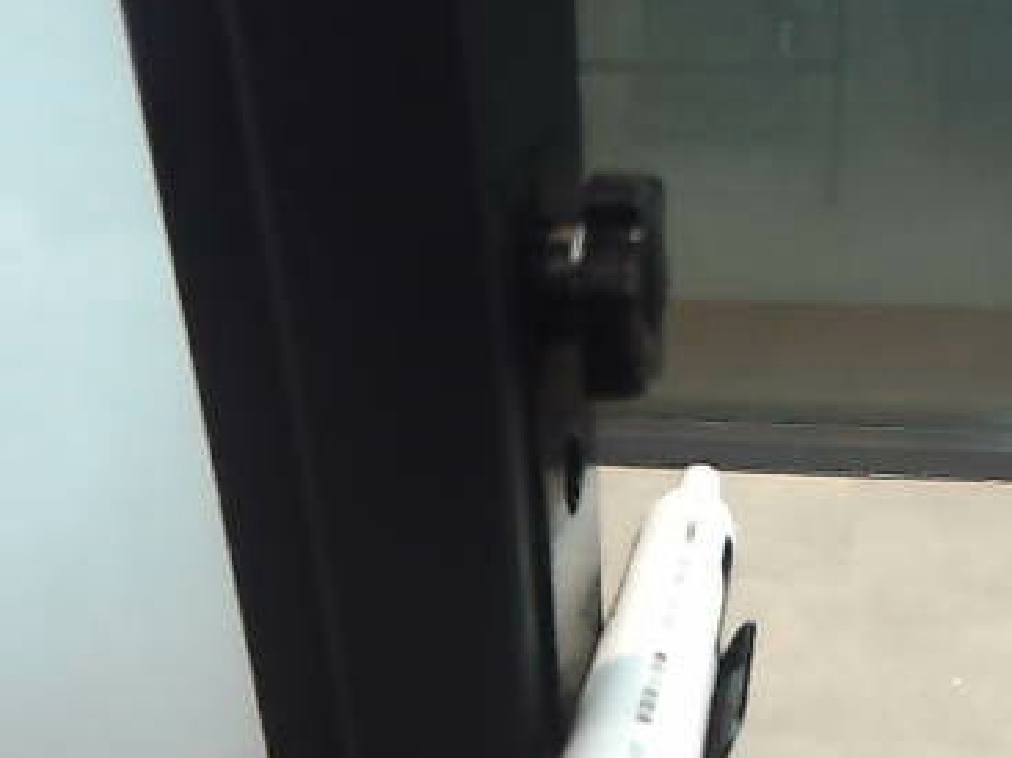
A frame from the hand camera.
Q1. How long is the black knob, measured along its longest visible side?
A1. Roughly 0.8 in

